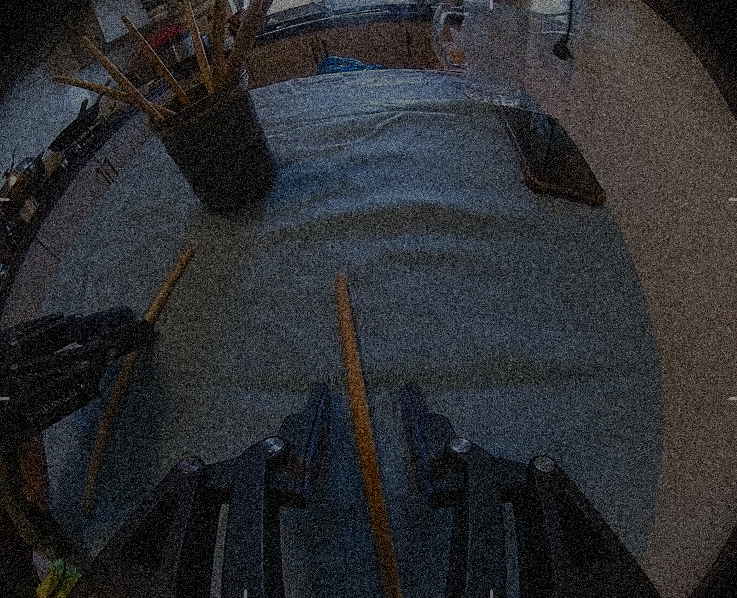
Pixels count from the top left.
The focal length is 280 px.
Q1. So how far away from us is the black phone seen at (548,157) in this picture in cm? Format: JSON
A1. {"answer_cm": 18.3}

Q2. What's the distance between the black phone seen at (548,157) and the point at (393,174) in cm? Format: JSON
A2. {"answer_cm": 14.9}

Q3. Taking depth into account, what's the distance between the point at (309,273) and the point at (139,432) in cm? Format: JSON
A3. {"answer_cm": 15.6}

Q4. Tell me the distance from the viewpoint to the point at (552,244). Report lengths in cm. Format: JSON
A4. {"answer_cm": 15.3}

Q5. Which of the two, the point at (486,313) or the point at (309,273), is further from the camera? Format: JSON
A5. {"answer": "point at (309,273)"}

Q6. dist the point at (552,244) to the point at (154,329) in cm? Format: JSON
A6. {"answer_cm": 27.7}

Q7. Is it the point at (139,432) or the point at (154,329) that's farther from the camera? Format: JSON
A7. {"answer": "point at (154,329)"}

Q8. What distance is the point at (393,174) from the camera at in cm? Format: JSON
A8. {"answer_cm": 19.4}

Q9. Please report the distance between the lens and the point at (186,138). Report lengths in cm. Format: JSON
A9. {"answer_cm": 13.0}

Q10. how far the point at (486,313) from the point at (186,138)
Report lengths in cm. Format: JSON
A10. {"answer_cm": 21.4}

